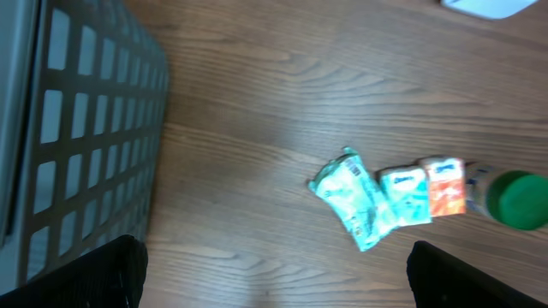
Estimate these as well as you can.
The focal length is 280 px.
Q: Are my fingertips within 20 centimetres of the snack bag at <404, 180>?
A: No.
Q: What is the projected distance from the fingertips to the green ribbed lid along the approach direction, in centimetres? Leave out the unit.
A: 18.7
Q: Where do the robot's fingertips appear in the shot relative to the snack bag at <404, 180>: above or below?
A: Below.
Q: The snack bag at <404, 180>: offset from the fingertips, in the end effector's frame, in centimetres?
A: right by 16.8; down by 11.6; forward by 23.7
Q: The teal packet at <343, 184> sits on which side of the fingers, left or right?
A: right
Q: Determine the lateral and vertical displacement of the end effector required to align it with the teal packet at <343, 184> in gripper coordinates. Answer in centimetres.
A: right by 9.0; down by 12.2
